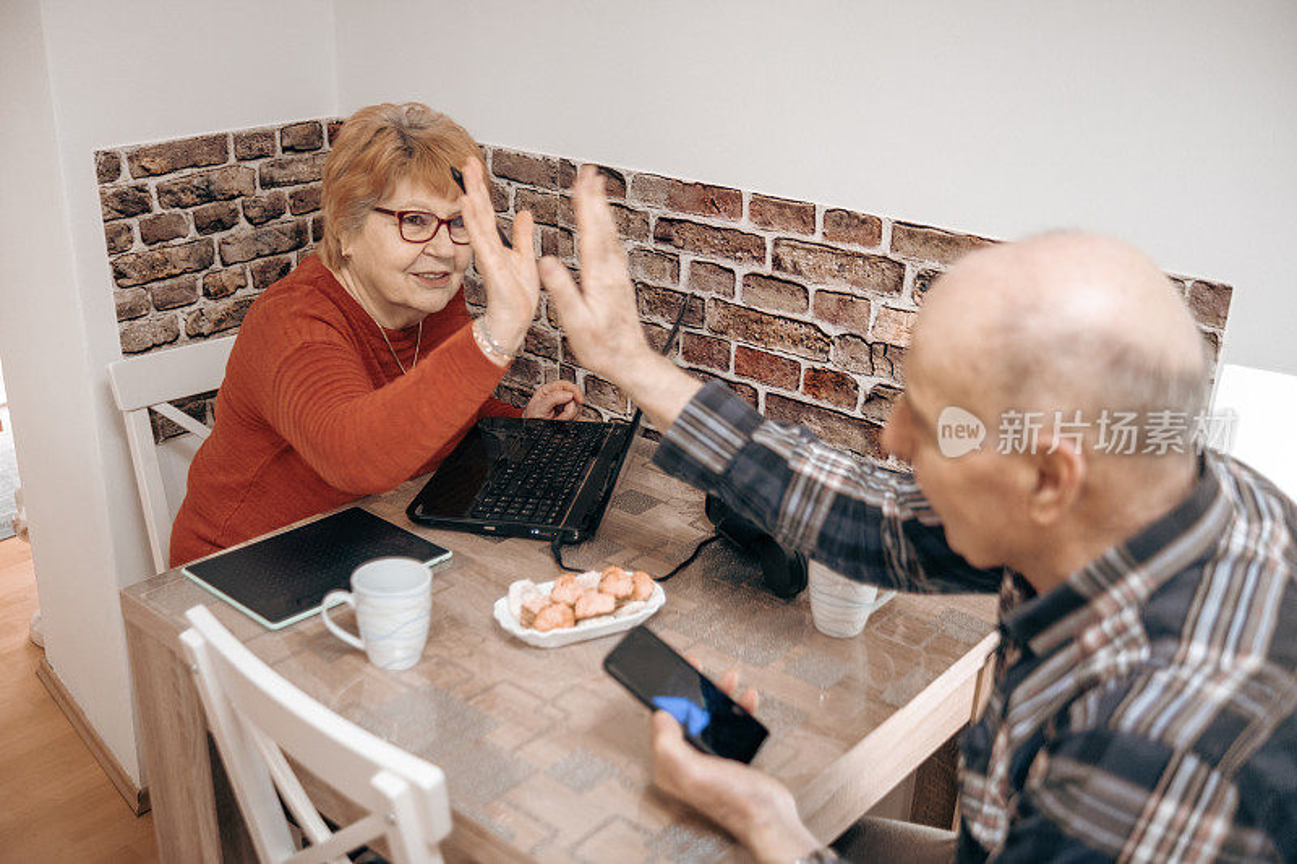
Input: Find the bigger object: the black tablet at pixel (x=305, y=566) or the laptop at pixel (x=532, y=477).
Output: The laptop, at its longest.
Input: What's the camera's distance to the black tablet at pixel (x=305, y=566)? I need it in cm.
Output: The black tablet at pixel (x=305, y=566) sits about 192 centimetres away.
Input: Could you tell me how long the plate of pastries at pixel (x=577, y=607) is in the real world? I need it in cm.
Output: It comes to about 18 centimetres.
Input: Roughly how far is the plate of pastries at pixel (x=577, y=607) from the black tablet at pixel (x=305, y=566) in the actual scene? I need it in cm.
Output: About 32 centimetres.
